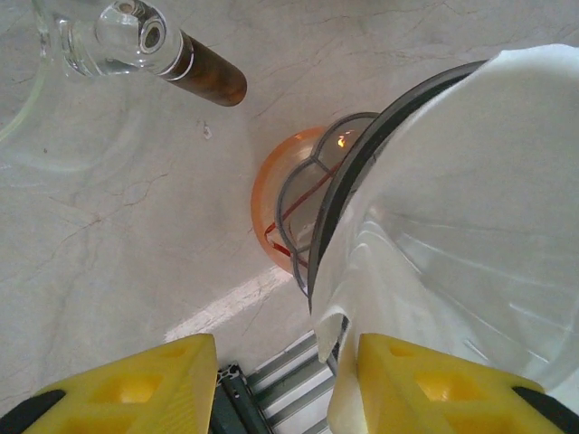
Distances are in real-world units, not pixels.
Query: I want to know how far pixel (495, 383) is from pixel (474, 114). No need to be exact. Tell me briefly.
Result: roughly 0.06 m
Query: Compute the depth of pixel (182, 85) in camera coordinates. No need to be exact. Tell me briefly.
Result: Maybe 0.15 m.
Query: Compute the depth of pixel (282, 410) in camera coordinates. No need to be exact. Tell me briefly.
Result: 0.28 m, roughly.
Query: I'd like the distance from the camera to pixel (164, 208). No need to be exact. Tell me briefly.
Result: Somewhere near 0.23 m.
Query: In this picture, how far from the camera is pixel (468, 390)? No need to be exact. Answer in a sentence.
Result: It's about 0.07 m away.
Query: Range to pixel (474, 114)? No need to be exact. Tell me briefly.
Result: Looks like 0.08 m.
Query: How much is the distance from pixel (182, 85) to pixel (282, 410)? No need to be exact. Tell me briefly.
Result: Just about 0.25 m.
